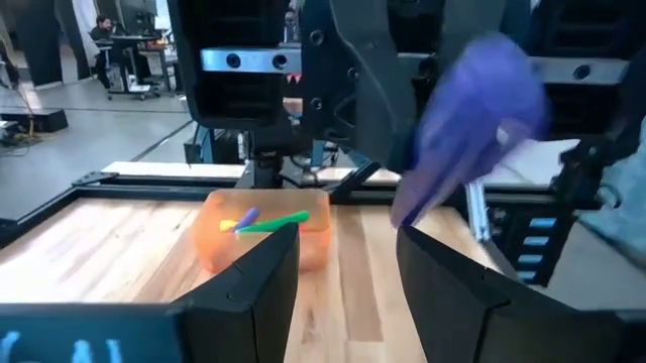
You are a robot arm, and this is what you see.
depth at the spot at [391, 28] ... 5.4 inches.
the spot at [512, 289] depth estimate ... 2.5 inches.
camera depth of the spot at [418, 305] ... 3.5 inches.
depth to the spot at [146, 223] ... 21.8 inches.
